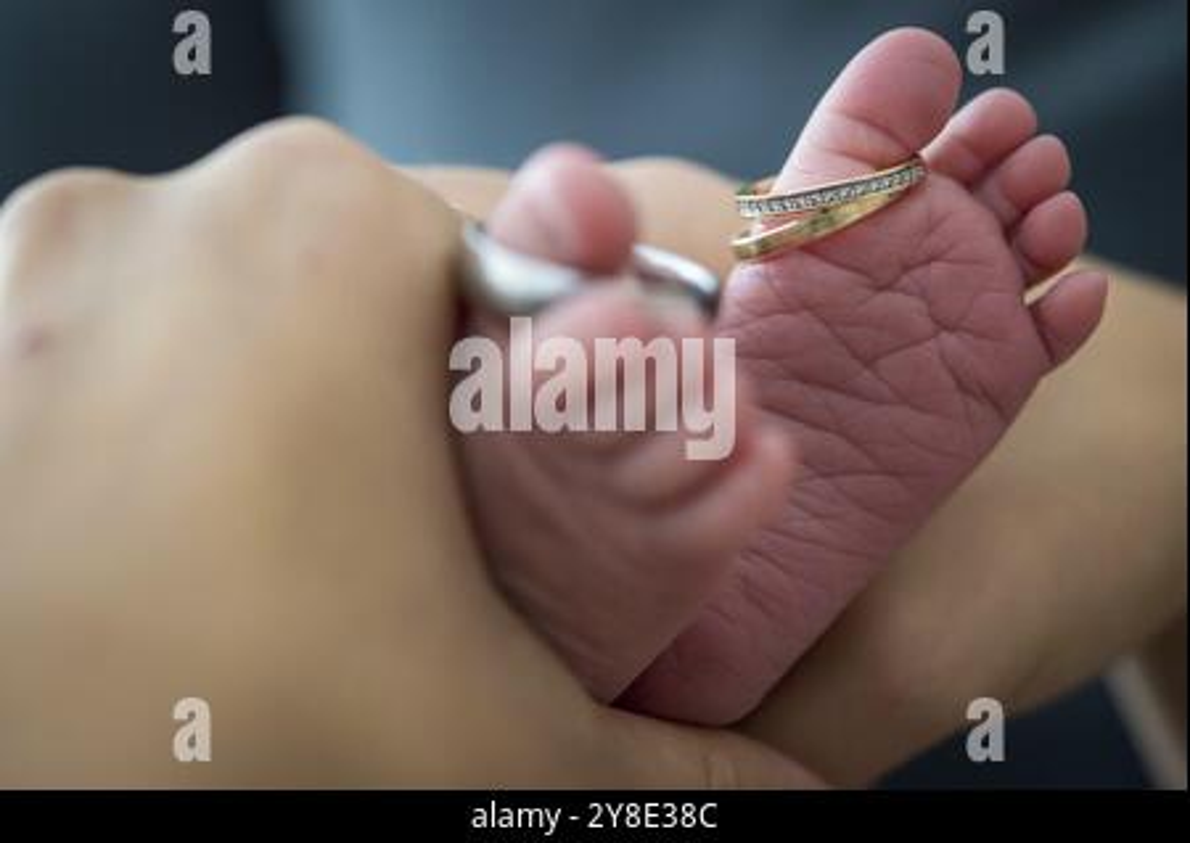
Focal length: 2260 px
depth from camera for the ring on toe at x=818, y=210
(A) 8.5 inches
(B) 3.9 inches
(C) 0.8 inches
(D) 1.8 inches
Answer: A
Is it the silver ring band or the gold ring at x=826, y=194 that's farther from the camera?
(A) the gold ring
(B) the silver ring band
Answer: A
How far from point x=503, y=424 is point x=844, y=717?
(A) 2.8 inches
(B) 1.4 inches
Answer: A
Need depth of point x=844, y=717 from the camera.
(A) 38.9 inches
(B) 9.3 inches
(C) 19.0 inches
Answer: B
Looking at this photo, is point x=1164, y=484 or point x=503, y=424 farther from where the picture was taken?
(A) point x=503, y=424
(B) point x=1164, y=484
Answer: B
I'd like the distance from the camera to point x=892, y=466.
(A) 12.6 inches
(B) 8.7 inches
Answer: B
